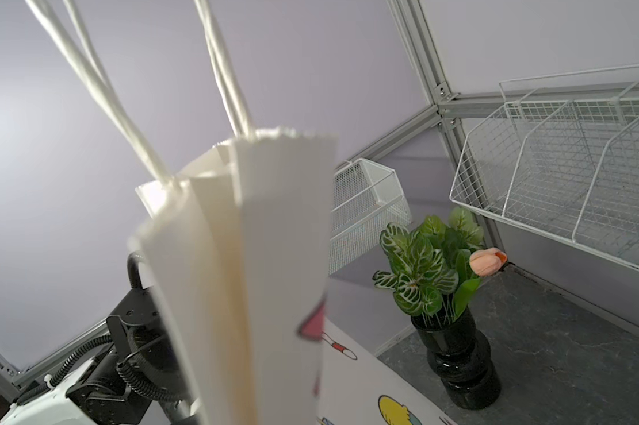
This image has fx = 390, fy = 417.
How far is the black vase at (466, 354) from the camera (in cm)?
62.0
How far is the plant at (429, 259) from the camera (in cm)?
58.3
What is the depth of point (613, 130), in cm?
47.7
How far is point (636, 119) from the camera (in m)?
0.43
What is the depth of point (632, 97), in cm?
42.8
